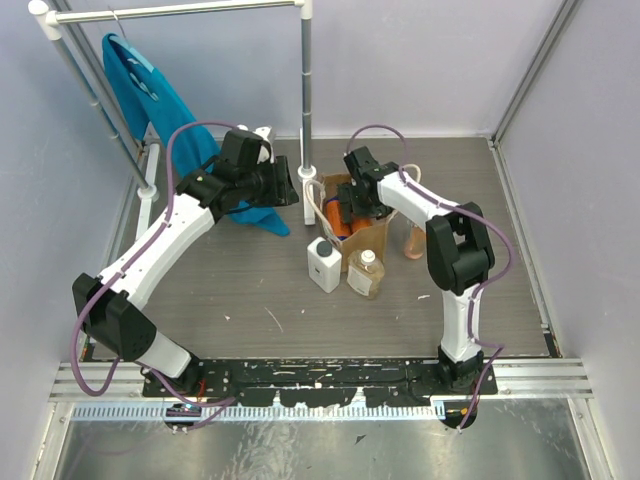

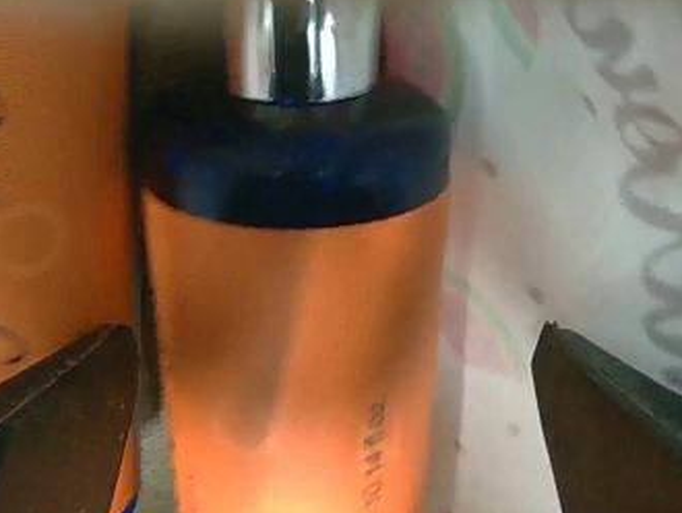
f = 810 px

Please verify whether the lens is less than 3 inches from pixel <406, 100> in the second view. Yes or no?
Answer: No
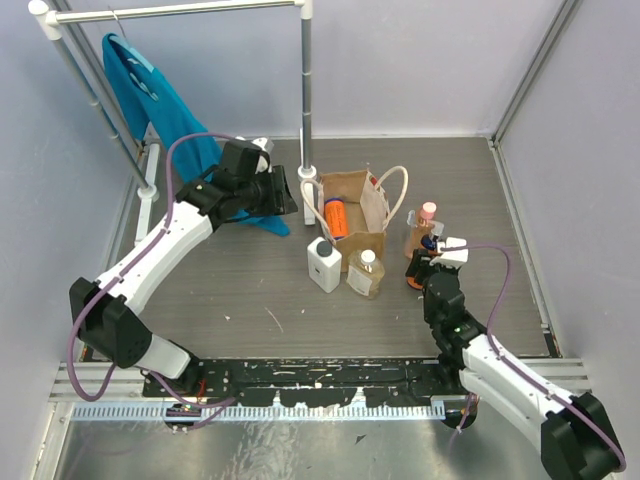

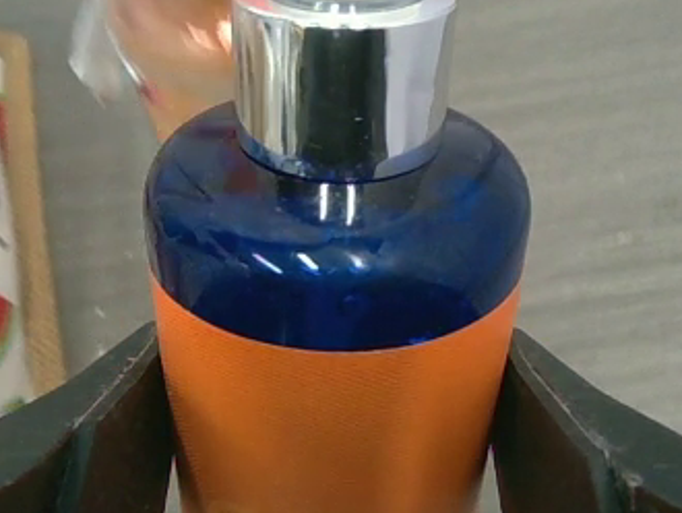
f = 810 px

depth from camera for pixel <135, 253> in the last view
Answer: 12.1 inches
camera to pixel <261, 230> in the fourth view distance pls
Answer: 4.0 inches
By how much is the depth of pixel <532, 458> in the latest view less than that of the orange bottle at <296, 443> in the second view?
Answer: 1.3 inches
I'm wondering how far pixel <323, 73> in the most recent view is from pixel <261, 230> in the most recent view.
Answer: 0.8 inches
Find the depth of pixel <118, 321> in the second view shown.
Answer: 5.8 inches
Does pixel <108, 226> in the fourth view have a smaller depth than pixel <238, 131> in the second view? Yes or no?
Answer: No
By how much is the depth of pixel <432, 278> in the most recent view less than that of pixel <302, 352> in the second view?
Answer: 1.4 inches
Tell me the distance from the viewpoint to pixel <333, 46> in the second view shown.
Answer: 5.1 inches
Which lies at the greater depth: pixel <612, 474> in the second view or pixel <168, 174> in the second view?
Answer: Pixel <168, 174> in the second view
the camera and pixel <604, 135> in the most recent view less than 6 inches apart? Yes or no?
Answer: No
